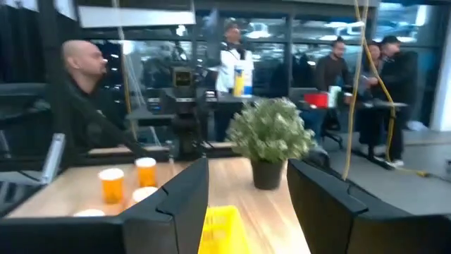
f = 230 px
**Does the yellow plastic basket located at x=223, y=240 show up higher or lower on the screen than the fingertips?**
Lower.

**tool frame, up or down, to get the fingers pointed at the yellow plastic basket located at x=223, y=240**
Down.

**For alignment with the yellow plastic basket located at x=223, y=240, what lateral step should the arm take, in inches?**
Left by 0.9 inches.

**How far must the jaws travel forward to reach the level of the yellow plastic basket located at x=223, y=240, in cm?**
Roughly 19.5 centimeters.

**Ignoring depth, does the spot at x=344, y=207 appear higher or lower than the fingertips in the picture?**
Lower.

